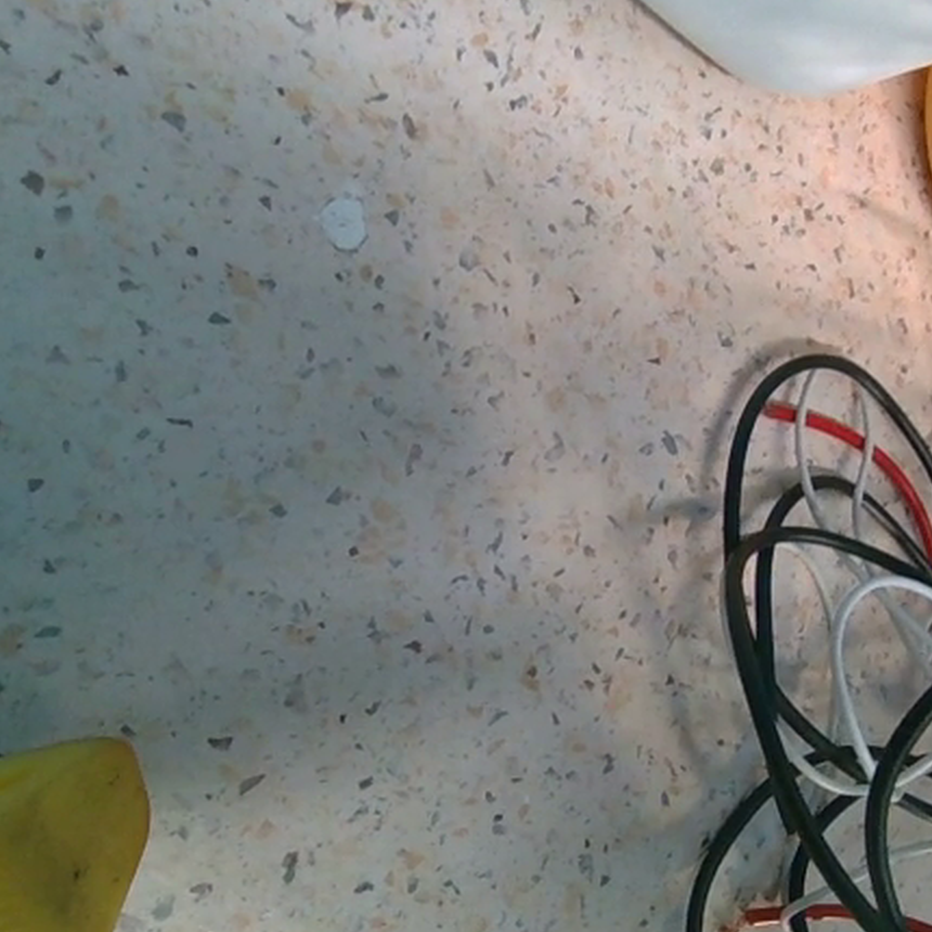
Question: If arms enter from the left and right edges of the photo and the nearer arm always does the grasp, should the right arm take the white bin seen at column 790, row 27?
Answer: Yes.

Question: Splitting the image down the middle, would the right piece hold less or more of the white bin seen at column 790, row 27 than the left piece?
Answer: More.

